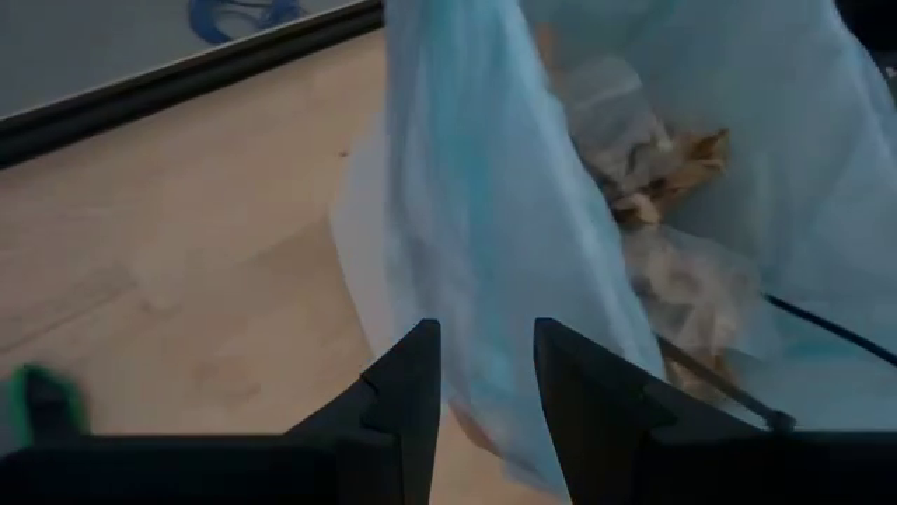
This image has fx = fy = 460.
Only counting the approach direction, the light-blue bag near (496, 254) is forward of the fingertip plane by 2.6 cm.
